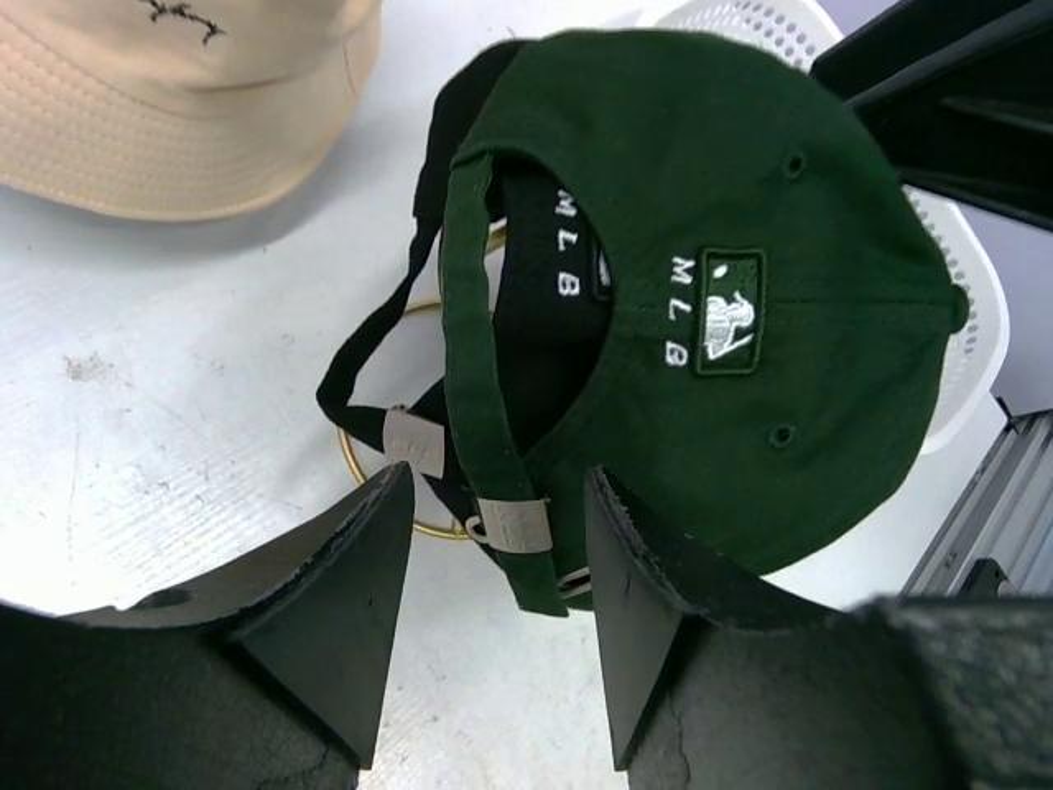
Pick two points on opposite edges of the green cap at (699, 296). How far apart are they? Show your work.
True size ≈ 13.1 cm
Edges: (448, 346), (939, 249)
Apparent size = √((939 − 448)² + (346 − 249)²) = 500 px
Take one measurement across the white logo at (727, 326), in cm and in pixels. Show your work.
True size ≈ 1.2 cm
Edges: (706, 326), (751, 326)
Apparent size = 751 − 706 = 45 px
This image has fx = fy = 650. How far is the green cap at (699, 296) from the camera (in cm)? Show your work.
Depth = focal length × true size ÷ apparent size = 650 × 13.1 ÷ 500 = 17.0 cm
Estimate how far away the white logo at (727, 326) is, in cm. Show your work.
Depth = focal length × true size ÷ apparent size = 650 × 1.2 ÷ 45 = 17.3 cm
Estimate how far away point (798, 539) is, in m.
0.175
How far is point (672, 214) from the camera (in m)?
0.158
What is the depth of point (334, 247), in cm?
37.6
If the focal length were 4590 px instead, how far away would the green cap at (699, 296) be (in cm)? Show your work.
Depth = focal length × true size ÷ apparent size = 4590 × 13.1 ÷ 500 = 120.3 cm
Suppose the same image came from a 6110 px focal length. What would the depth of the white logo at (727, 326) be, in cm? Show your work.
Depth = focal length × true size ÷ apparent size = 6110 × 1.2 ÷ 45 = 162.9 cm
